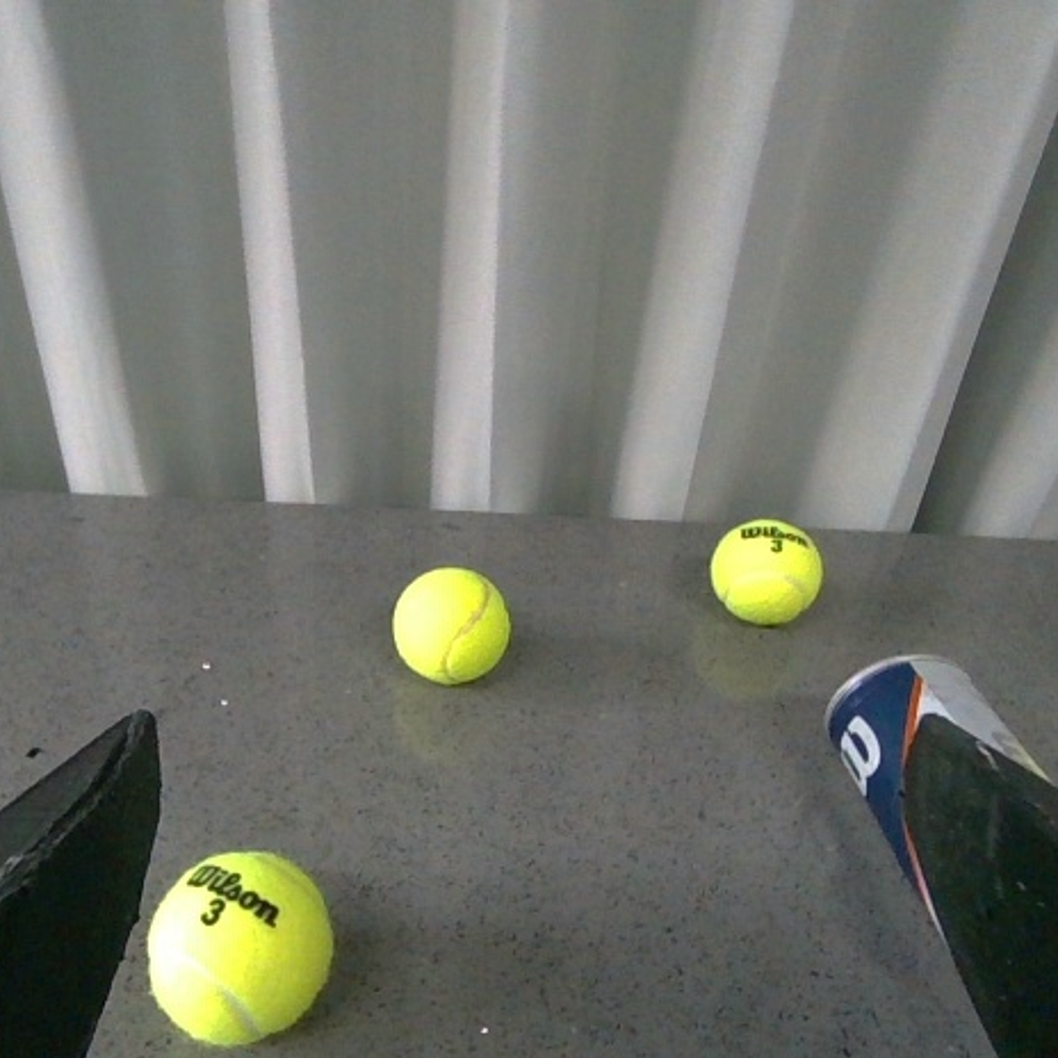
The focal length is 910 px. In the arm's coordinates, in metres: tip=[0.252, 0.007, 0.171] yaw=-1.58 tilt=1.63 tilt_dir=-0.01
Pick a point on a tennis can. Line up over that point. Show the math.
Tennis can: pixel (881, 735)
Where the gripper would land: below the picture
Error right in the picture ≈ 0.187 m
Error up in the picture ≈ 0.234 m
Picture right, in the arm's axes = (cos(yaw), sin(yaw)) = (cos(-1.58), sin(-1.58)) = (-0.009, -1.000)
Picture up, in the arm's axes = (-sin(yaw), cos(yaw)) = (1.000, -0.009)
Move = error right * picture right + error up * picture up = 0.187 * (-0.009, -1.000) + 0.234 * (1.000, -0.009) = (0.232, -0.189) m
Goal = tip + move = (0.252, 0.007) + (0.232, -0.189) = (0.484, -0.182) m
Length of the move = sqrt(0.232^2 + (-0.189)^2) = 0.299 m
Lined up before moving (within 0.02 m)? 0.299 >= 0.02, so no
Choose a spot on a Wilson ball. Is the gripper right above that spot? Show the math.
Wilson ball: pixel (240, 945)
Where the gripper would land: below the picture
Error right in the picture ≈ -0.072 m
Error up in the picture ≈ 0.141 m
Picture right, in the arm's axes = (cos(yaw), sin(yaw)) = (cos(-1.58), sin(-1.58)) = (-0.009, -1.000)
Picture up, in the arm's axes = (-sin(yaw), cos(yaw)) = (1.000, -0.009)
Move = error right * picture right + error up * picture up = -0.072 * (-0.009, -1.000) + 0.141 * (1.000, -0.009) = (0.142, 0.071) m
Goal = tip + move = (0.252, 0.007) + (0.142, 0.071) = (0.394, 0.078) m
Length of the move = sqrt(0.142^2 + 0.071^2) = 0.159 m
Lined up (within 0.02 m)? 0.159 >= 0.02, so no
